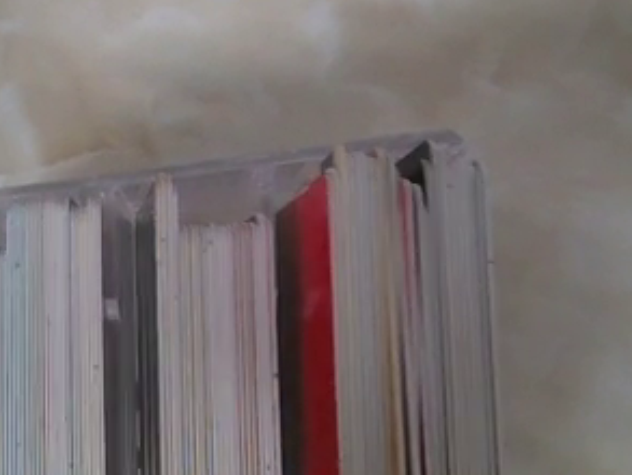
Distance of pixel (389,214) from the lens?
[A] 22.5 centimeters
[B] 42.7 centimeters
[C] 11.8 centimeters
[C]
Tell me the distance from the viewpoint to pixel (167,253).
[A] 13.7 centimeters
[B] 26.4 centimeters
[A]
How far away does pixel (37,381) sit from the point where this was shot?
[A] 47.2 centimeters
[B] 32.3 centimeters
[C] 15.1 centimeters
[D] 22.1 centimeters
[C]
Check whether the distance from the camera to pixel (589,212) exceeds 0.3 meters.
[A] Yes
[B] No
[B]
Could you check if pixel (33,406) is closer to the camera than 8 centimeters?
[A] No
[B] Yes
[A]
